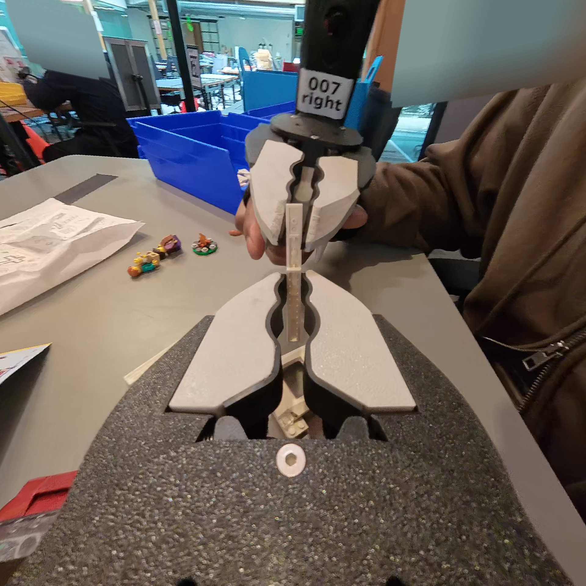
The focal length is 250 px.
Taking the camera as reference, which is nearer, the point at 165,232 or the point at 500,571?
the point at 500,571

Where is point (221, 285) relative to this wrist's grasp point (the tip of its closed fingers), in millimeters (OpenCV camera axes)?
(-82, 1, 141)

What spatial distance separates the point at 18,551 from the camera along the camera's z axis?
97mm

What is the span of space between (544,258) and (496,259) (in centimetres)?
4.4

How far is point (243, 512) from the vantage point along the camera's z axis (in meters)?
0.043

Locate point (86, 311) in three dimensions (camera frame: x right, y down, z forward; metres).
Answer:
(-0.207, 0.019, 0.247)

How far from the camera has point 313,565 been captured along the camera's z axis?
0.123ft

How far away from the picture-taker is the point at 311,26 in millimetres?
155

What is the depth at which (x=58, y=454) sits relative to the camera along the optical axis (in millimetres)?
159

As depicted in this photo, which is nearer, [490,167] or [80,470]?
[80,470]

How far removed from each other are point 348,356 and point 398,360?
15 millimetres

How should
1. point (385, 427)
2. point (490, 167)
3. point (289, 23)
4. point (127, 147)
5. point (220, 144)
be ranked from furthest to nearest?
point (289, 23) → point (127, 147) → point (220, 144) → point (490, 167) → point (385, 427)

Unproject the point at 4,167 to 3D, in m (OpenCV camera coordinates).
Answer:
(-1.917, -0.834, 1.633)

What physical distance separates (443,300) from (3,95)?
2654 mm

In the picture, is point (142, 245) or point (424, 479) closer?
point (424, 479)

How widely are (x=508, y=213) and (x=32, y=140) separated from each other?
2993 mm

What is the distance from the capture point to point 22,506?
0.112 metres

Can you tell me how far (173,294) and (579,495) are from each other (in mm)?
363

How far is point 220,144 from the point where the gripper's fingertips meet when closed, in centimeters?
59.9

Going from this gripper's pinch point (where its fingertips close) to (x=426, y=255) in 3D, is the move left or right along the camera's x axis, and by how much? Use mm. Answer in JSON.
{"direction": "right", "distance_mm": 192}

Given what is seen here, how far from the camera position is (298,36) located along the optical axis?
472.1 cm

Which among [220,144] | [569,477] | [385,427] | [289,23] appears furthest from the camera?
[289,23]

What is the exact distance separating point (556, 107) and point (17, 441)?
484 mm

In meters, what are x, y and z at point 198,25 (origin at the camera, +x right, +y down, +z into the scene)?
(-1.897, -5.391, 4.954)

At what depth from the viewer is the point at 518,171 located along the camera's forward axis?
0.235 meters

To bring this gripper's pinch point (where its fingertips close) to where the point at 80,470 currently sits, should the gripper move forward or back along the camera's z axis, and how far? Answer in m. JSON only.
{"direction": "back", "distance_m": 0.092}

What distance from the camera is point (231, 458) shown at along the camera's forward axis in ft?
0.163
